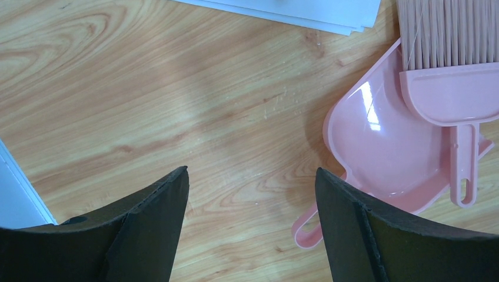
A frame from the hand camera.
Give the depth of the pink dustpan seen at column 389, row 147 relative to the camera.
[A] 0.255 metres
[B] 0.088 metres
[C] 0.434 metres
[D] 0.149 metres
A
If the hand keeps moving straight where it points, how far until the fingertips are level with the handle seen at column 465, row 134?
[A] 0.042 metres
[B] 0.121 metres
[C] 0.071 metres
C
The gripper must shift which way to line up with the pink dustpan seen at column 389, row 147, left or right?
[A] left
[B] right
B
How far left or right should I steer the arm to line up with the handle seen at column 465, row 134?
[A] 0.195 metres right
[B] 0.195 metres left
A
